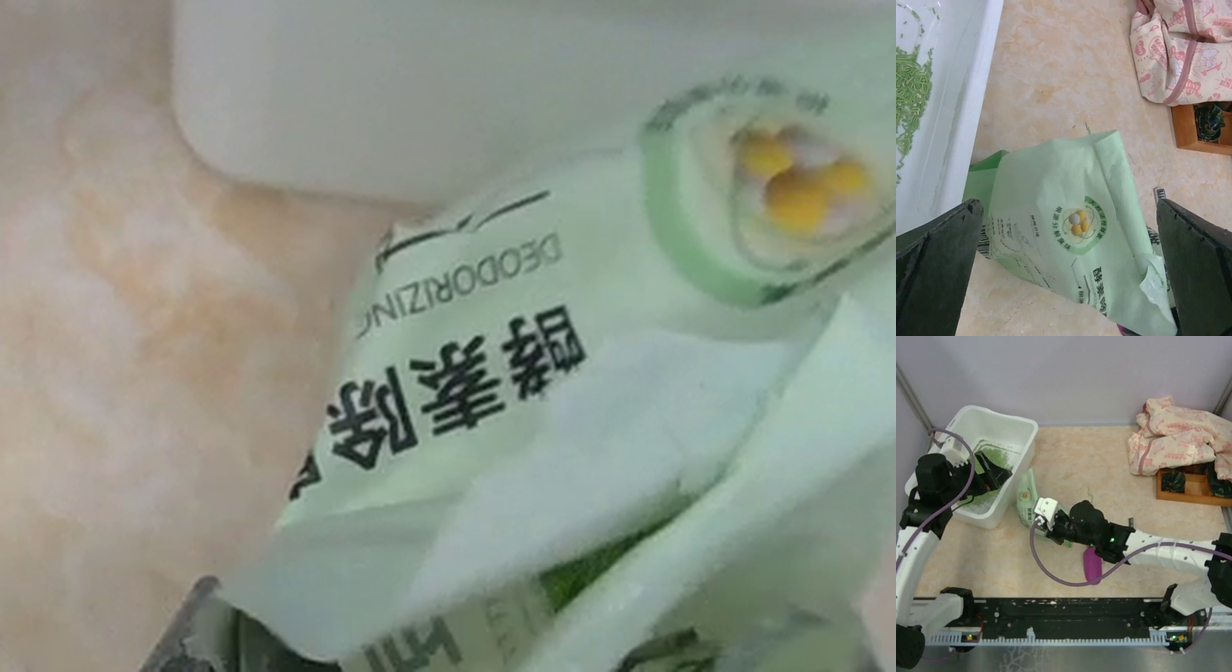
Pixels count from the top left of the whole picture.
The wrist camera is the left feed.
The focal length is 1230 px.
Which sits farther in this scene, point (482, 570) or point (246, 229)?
point (246, 229)

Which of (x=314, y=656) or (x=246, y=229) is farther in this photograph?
(x=246, y=229)

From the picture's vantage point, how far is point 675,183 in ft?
0.599

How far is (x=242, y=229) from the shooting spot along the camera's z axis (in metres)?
0.378

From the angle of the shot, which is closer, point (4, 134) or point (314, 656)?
point (314, 656)

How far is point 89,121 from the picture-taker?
14.95 inches

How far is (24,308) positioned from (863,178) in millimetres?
242

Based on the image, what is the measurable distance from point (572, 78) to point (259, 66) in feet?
0.260

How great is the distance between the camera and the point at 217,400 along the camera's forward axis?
348mm

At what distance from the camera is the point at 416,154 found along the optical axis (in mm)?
357

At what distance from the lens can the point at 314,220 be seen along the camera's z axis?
0.386m

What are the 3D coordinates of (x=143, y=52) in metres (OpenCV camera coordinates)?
(-0.099, -0.092, 0.398)

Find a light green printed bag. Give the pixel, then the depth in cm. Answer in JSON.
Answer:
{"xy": [669, 372], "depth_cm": 13.7}

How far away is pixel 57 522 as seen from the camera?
0.318 meters

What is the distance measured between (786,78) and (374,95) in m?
0.153

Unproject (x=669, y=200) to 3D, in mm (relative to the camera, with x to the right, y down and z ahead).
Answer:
(30, -19, 181)

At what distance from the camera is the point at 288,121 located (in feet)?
1.120
